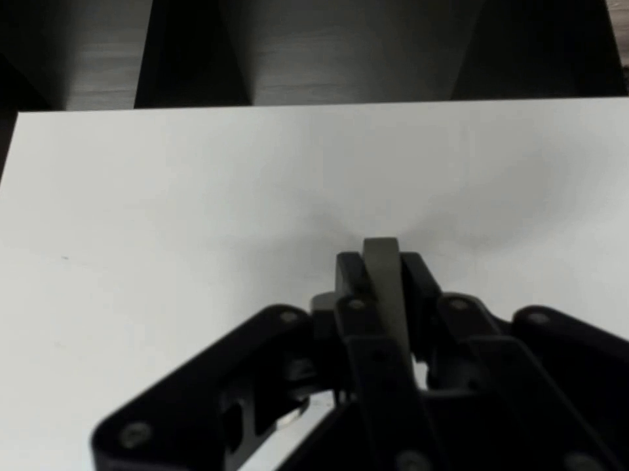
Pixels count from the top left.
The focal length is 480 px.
Tell me the distance from the camera to the bar handle at x=386, y=282. Use cm. 15.4 centimetres.
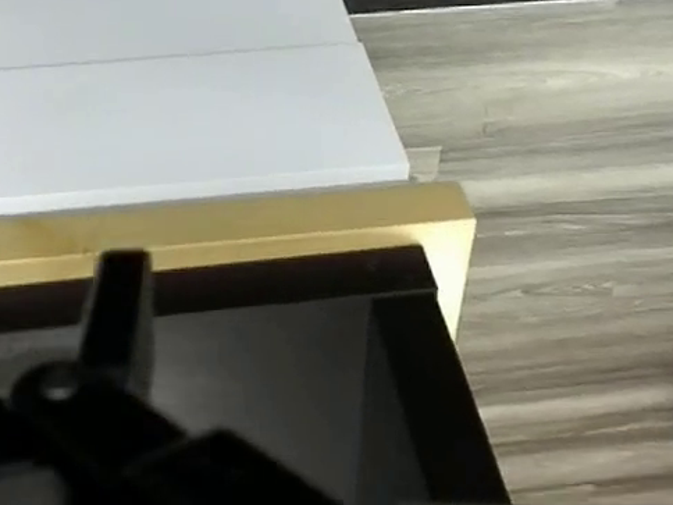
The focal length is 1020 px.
Tell me the distance from the camera to the counter at x=289, y=224. Use cm. 59.7 centimetres.
